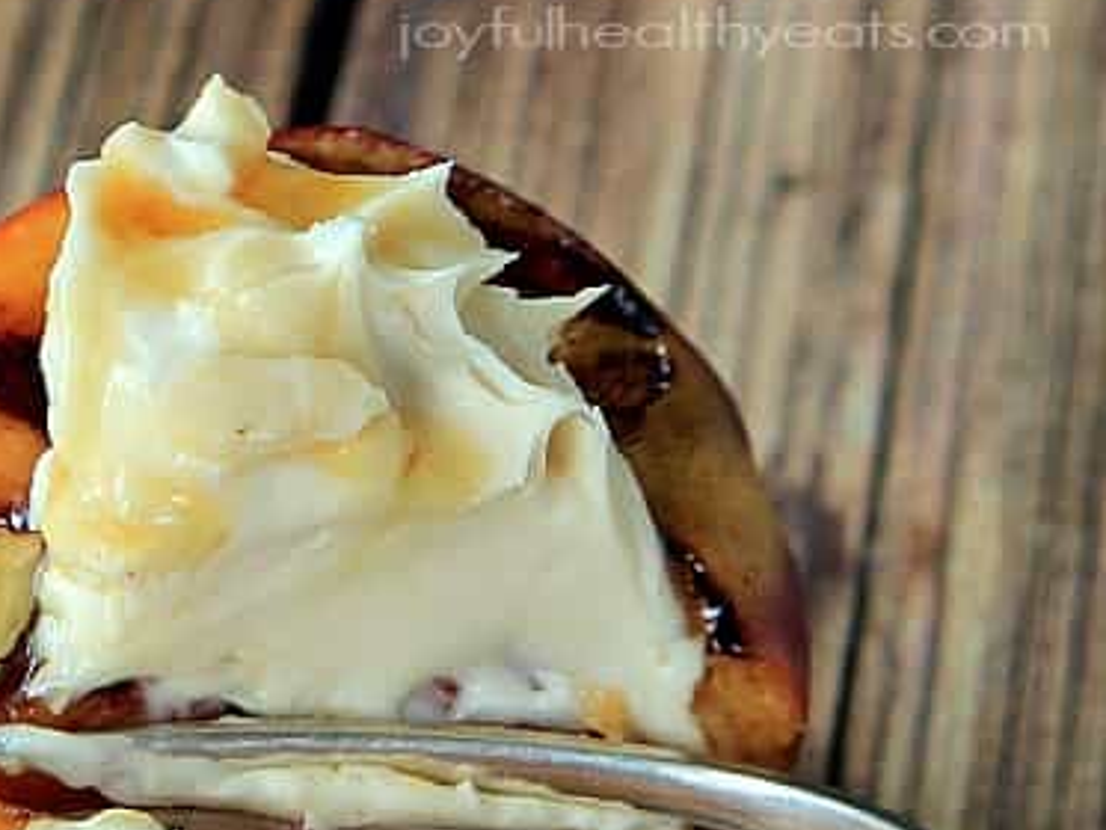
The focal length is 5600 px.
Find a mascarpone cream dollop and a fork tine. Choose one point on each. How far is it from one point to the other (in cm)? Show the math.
Mascarpone cream dollop: pixel (330, 455), depth: about 33.8 cm
Fork tine: pixel (505, 763), depth: about 33.8 cm
Gap across the image: about 2.2 cm
Depth gap = 33.8 - 33.8 = 0.0 cm
Total distance = sqrt(gap across the image^2 + depth gap^2) = sqrt(2.2^2 + 0.0^2) = 2.2 cm
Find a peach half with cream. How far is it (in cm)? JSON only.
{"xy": [271, 570], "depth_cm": 34.0}
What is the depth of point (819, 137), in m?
0.42
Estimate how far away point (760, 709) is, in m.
0.35
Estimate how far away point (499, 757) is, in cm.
33.8
